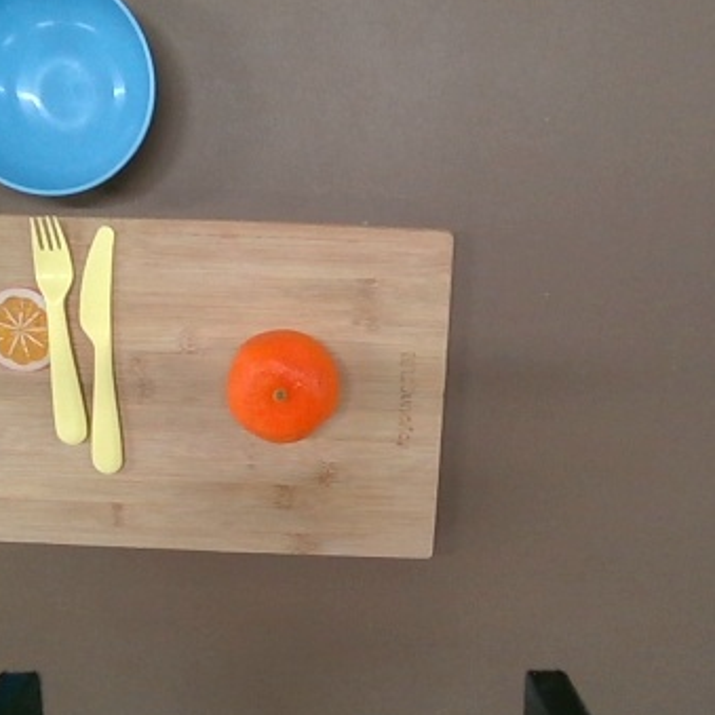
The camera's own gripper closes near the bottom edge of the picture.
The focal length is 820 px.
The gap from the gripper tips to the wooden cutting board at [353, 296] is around 16.3 inches.
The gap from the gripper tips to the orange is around 14.1 inches.
